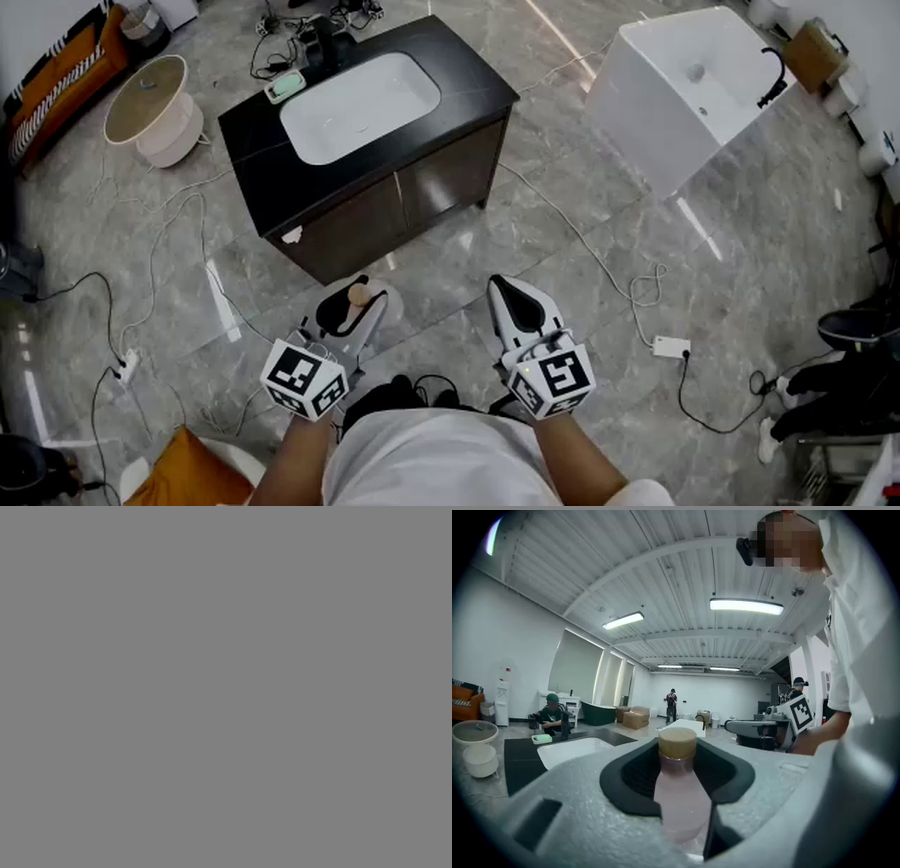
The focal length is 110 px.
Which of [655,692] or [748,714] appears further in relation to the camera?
[655,692]

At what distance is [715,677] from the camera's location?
520.6 cm

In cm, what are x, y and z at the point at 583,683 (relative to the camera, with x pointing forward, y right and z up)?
(278.8, -298.2, 9.7)

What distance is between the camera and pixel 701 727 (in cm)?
225.9

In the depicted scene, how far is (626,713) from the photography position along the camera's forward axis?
3314mm

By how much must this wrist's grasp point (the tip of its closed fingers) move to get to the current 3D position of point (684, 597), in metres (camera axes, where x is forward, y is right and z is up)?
(1.495, 0.136, 1.678)

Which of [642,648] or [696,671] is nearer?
[642,648]

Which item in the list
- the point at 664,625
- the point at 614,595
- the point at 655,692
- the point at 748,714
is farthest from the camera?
the point at 655,692

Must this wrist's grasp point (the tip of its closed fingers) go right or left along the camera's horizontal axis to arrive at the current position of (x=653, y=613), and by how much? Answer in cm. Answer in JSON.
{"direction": "left", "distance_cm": 52.6}

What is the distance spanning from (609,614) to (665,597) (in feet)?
5.008

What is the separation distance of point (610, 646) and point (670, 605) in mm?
2794

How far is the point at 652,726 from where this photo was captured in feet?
12.581

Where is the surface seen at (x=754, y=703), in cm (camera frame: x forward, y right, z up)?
(455.8, 388.5, -86.6)

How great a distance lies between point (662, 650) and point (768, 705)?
5.532 meters

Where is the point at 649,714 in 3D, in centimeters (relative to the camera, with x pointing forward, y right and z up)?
(381.8, -101.7, -109.6)

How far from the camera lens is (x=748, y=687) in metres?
4.710

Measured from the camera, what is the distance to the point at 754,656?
3.309 m

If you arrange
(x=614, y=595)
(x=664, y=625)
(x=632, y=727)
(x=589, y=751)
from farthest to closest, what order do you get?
(x=632, y=727)
(x=664, y=625)
(x=614, y=595)
(x=589, y=751)

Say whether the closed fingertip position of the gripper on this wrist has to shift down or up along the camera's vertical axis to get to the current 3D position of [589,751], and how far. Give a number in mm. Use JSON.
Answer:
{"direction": "down", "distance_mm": 356}

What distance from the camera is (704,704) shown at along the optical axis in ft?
17.194

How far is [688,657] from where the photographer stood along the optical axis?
4302 millimetres

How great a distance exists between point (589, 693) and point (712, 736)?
15.006ft

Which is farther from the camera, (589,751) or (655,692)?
(655,692)

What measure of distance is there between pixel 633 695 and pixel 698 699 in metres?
3.323

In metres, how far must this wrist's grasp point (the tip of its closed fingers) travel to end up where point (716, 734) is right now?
4.324

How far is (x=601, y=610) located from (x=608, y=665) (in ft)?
8.365

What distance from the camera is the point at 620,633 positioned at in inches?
115.56
